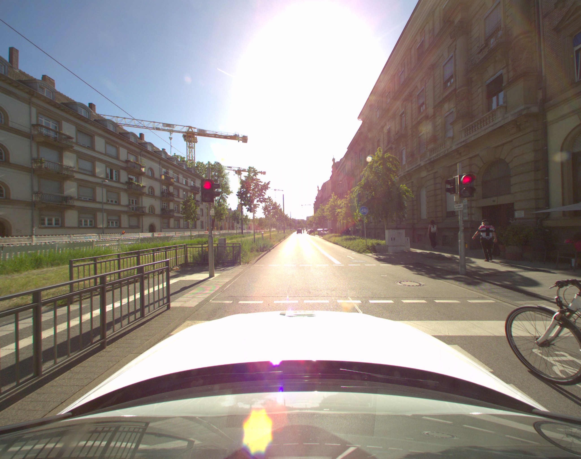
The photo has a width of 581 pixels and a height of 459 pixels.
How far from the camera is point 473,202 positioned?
1300 centimetres

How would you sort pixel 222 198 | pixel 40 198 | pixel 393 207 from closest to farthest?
pixel 393 207 < pixel 40 198 < pixel 222 198

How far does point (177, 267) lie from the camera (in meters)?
9.22

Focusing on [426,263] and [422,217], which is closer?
[426,263]

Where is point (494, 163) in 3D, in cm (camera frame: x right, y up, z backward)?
(1102, 352, -1197)

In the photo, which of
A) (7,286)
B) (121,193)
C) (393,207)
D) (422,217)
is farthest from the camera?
(121,193)

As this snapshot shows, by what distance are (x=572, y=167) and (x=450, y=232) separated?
706cm

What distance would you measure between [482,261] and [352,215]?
16719 mm

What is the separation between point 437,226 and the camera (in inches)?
556

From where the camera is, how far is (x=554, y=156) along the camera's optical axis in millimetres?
8875

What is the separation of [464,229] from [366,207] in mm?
6057

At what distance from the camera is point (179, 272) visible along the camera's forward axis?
787cm

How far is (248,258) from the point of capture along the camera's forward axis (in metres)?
11.0

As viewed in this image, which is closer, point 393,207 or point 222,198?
point 393,207

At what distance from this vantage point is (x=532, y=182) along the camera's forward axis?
31.4ft

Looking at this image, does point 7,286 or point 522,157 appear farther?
point 522,157

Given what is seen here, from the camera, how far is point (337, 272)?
301 inches

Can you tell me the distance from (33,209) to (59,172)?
189 inches

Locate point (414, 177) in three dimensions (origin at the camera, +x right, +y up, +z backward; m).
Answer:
(10.65, 4.47, -19.36)

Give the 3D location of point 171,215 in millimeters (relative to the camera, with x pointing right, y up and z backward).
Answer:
(-23445, 2316, -41459)

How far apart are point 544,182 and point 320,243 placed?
58.0 ft

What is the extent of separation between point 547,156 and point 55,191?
125ft

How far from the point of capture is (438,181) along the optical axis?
16.3m
